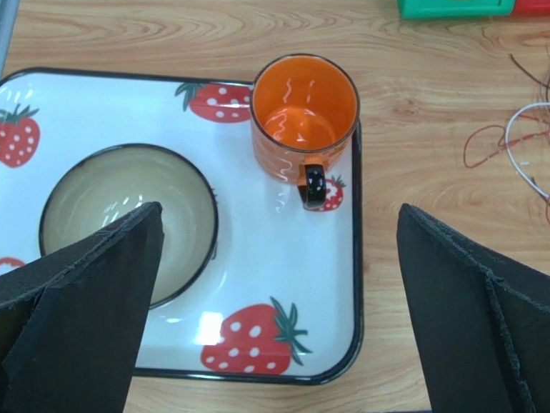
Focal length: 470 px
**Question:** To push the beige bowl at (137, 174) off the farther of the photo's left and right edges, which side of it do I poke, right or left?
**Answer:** left

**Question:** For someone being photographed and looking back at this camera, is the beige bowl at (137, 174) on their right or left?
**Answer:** right

